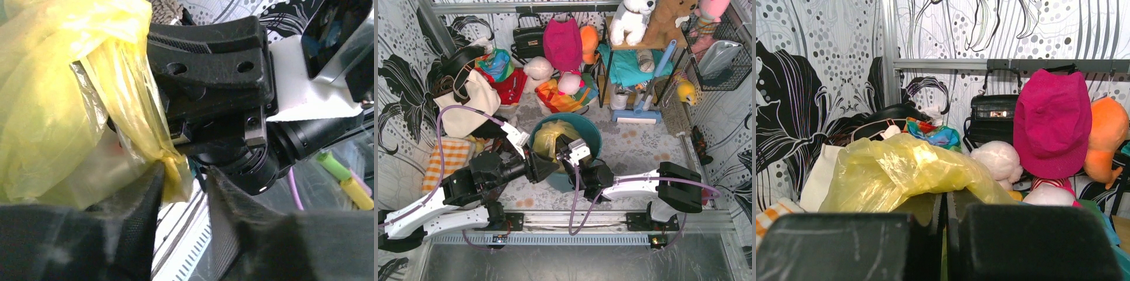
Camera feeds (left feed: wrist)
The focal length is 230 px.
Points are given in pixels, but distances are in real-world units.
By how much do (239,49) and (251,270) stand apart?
110mm

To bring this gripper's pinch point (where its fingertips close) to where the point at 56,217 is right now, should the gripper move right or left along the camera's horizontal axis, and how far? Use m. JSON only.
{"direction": "left", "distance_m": 0.019}

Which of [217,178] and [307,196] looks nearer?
[217,178]

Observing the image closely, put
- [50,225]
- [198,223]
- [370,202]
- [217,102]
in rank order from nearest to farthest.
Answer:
[50,225]
[217,102]
[198,223]
[370,202]

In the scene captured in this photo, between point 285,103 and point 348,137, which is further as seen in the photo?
point 348,137

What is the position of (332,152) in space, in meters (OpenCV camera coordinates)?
(0.599, 0.030, 0.922)

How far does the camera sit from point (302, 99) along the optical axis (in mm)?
131

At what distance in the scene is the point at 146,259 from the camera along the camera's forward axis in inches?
3.94

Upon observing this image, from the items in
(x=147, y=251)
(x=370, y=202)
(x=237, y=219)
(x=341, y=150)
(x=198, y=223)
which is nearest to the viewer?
(x=237, y=219)

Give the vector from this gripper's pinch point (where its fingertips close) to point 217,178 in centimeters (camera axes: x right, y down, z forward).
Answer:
(1.7, 0.2, -3.4)

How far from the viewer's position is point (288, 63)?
0.14 meters

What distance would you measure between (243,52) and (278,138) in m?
0.08

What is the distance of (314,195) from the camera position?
75.3 centimetres

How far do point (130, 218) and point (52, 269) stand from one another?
0.03 meters

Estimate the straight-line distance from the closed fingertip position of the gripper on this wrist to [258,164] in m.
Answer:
0.07

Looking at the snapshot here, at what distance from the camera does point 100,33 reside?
0.312ft

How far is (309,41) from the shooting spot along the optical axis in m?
0.14

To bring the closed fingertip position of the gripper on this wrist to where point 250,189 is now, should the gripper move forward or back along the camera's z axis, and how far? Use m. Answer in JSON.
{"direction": "forward", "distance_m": 0.051}

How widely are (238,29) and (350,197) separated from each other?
97.2 centimetres

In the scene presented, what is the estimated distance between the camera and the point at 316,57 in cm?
13.0

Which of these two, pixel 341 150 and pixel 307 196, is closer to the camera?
pixel 307 196

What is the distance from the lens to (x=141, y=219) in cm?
8.6

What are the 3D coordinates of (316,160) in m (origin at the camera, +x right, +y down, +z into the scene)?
(0.482, 0.060, 0.836)

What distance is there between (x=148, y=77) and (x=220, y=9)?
755 millimetres

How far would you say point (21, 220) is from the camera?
33 mm

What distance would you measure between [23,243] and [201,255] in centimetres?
49.6

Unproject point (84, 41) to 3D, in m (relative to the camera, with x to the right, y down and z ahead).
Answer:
(-0.043, -0.043, 0.093)
